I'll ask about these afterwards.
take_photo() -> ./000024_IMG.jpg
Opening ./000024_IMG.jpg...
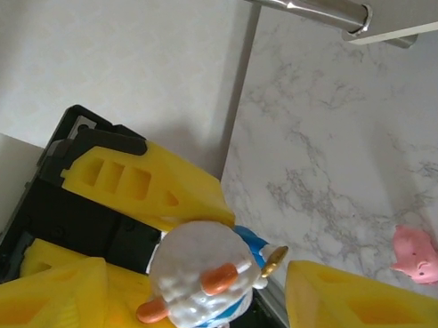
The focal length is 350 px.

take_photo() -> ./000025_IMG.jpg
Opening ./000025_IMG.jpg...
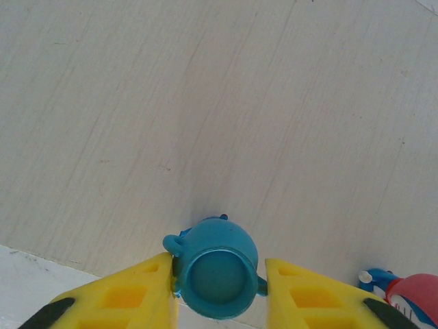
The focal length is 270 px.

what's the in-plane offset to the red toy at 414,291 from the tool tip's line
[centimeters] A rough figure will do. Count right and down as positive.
(8, 2)
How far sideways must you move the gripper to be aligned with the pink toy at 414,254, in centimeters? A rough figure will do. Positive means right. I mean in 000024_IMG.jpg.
18
